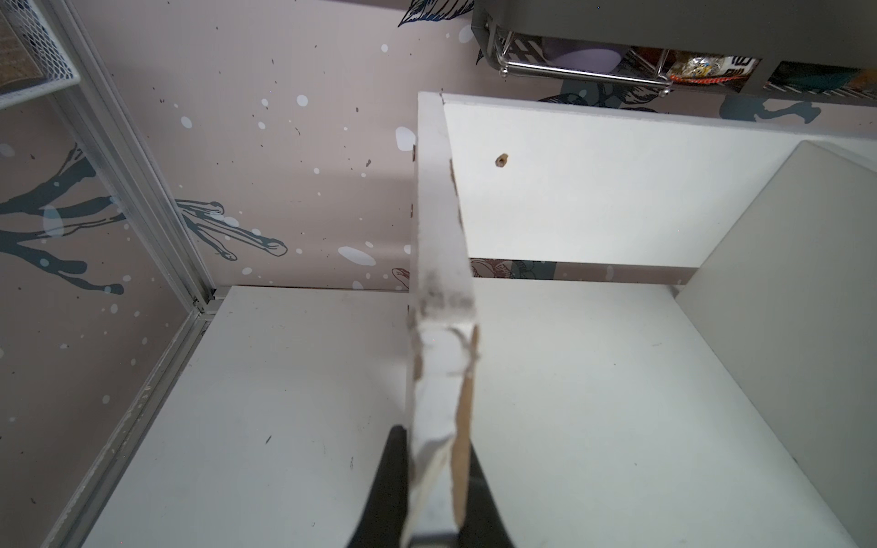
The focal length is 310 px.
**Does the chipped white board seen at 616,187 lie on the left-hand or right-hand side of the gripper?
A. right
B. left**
A.

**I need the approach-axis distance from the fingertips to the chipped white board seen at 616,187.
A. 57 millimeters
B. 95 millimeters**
B.

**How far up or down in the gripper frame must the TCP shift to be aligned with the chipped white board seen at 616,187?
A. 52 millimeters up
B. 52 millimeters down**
A.

